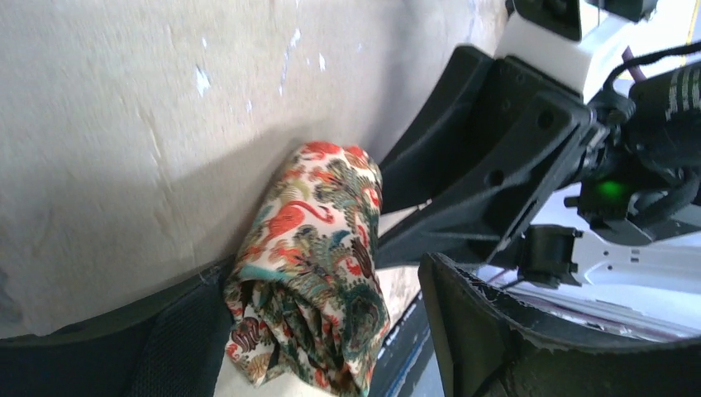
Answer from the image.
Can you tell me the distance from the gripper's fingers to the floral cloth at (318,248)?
Roughly 0.9 inches.

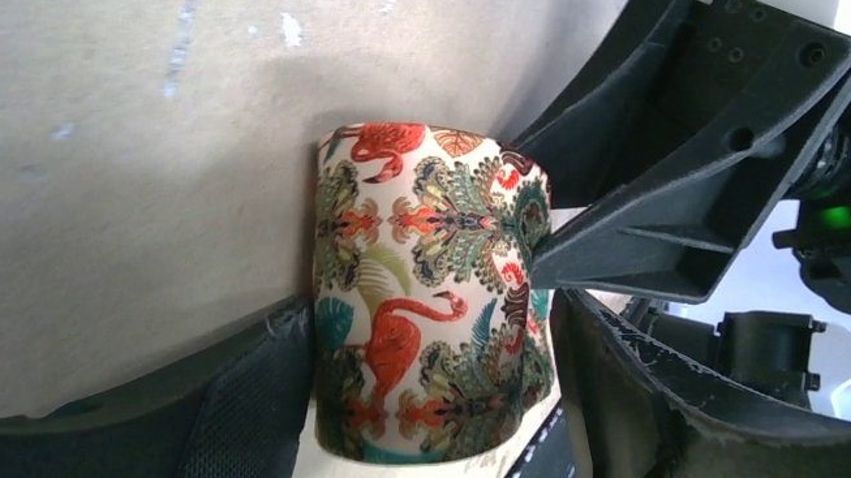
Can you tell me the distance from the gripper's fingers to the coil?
Roughly 0.8 inches.

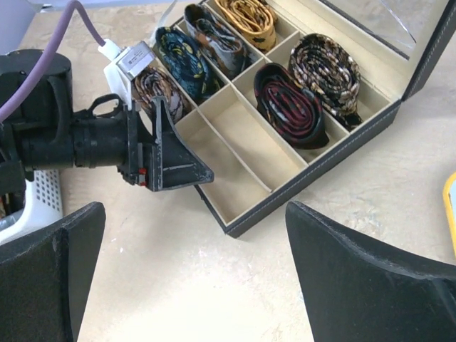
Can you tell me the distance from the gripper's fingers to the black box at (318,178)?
Roughly 11.2 inches.

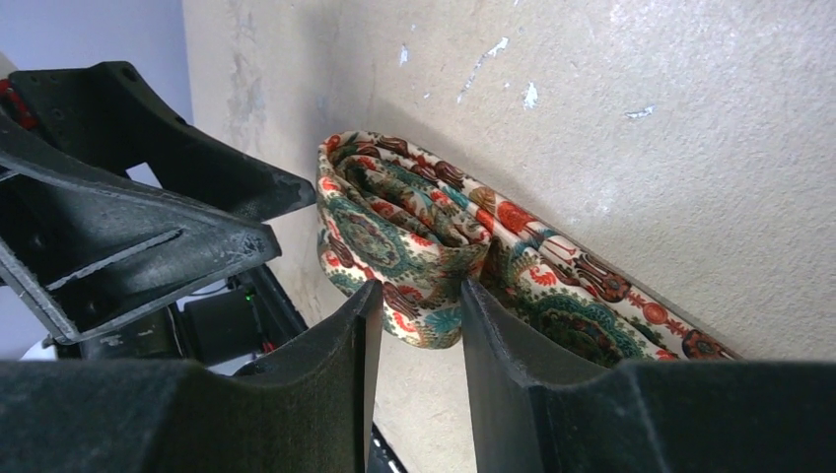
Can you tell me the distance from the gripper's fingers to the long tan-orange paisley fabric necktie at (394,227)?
Roughly 0.9 inches.

